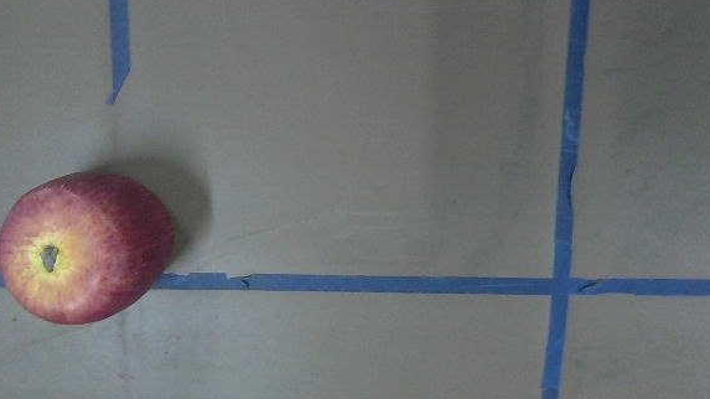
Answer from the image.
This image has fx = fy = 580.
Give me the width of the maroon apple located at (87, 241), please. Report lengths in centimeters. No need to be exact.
Approx. 8 centimeters.
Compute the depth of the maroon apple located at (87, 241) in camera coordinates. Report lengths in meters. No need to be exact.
Approx. 0.26 meters.
